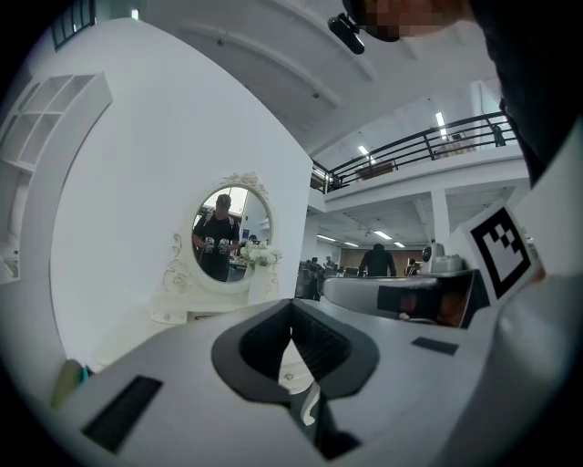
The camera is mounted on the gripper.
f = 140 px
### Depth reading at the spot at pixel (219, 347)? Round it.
2 inches

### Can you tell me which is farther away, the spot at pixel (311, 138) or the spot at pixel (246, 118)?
The spot at pixel (311, 138)

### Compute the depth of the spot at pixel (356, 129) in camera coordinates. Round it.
109 inches

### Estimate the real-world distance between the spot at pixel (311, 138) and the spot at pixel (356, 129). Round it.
64 inches

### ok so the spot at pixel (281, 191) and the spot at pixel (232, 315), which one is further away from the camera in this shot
The spot at pixel (281, 191)

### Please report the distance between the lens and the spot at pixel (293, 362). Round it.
17 inches

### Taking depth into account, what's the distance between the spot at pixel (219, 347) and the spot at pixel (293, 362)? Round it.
24 inches

